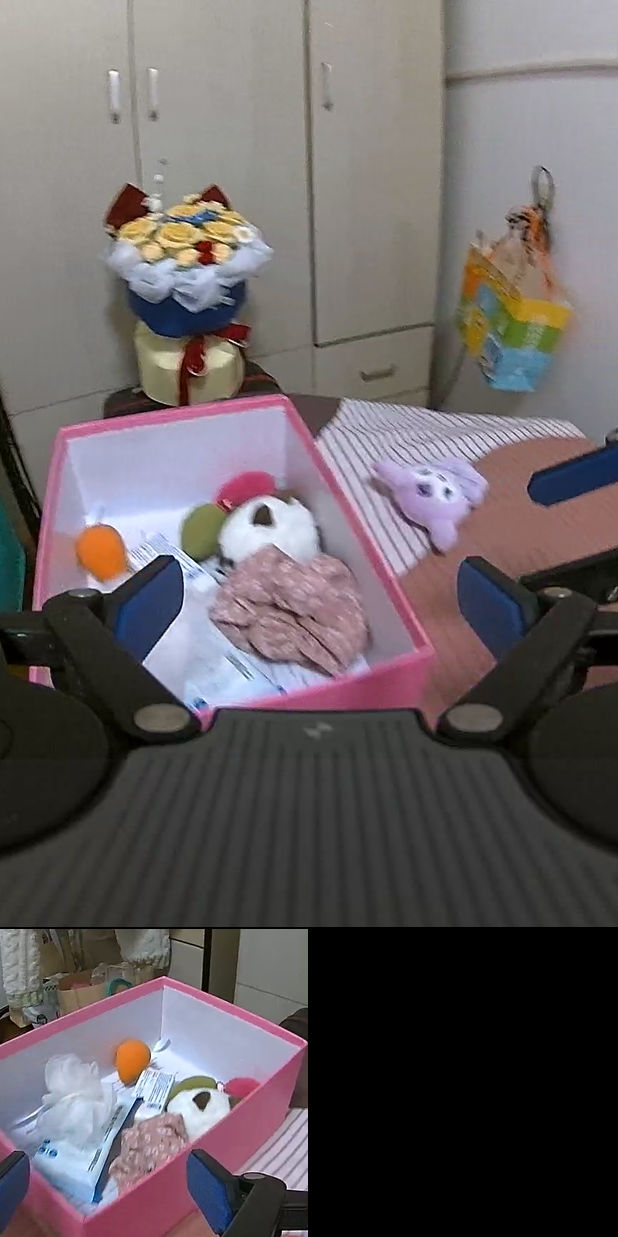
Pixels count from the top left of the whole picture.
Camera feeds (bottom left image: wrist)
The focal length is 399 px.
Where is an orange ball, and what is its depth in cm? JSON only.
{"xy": [132, 1058], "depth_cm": 47.0}
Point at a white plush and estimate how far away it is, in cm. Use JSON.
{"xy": [194, 1108], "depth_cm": 35.9}
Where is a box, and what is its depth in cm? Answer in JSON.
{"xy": [144, 1203], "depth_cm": 25.9}
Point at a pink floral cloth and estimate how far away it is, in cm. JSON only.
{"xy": [146, 1146], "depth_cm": 32.5}
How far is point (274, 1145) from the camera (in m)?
0.40
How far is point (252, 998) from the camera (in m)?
1.08
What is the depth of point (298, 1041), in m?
0.37
